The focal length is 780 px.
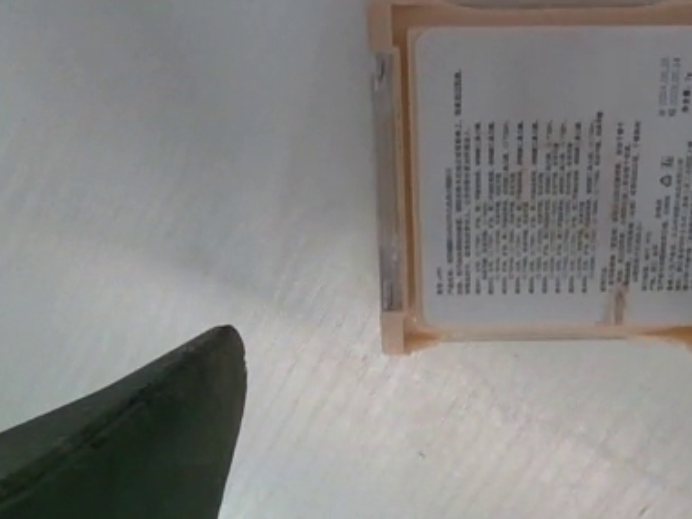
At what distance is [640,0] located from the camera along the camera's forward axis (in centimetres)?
14.0

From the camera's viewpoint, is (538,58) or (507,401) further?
(507,401)

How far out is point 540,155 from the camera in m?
0.152

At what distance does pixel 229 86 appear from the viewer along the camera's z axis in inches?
6.14

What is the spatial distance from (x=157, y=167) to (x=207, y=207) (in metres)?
0.012

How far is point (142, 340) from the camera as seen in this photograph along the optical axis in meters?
0.177

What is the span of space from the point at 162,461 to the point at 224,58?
77mm

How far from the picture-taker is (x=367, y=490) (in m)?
0.184

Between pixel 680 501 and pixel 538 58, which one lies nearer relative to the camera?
pixel 538 58

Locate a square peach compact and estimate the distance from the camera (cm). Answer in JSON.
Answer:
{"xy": [562, 160], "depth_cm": 15.2}

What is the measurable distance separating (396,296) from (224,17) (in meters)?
0.065

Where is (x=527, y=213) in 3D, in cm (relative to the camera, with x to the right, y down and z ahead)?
(3.7, -1.0, 15.7)

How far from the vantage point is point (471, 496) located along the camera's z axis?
181 millimetres

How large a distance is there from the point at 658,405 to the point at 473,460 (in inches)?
1.74

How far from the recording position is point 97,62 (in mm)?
158

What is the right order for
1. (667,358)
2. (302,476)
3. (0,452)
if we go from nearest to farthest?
(0,452) → (667,358) → (302,476)

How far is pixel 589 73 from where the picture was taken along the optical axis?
5.74 inches

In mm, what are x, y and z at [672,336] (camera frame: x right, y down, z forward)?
(71, 17, 161)
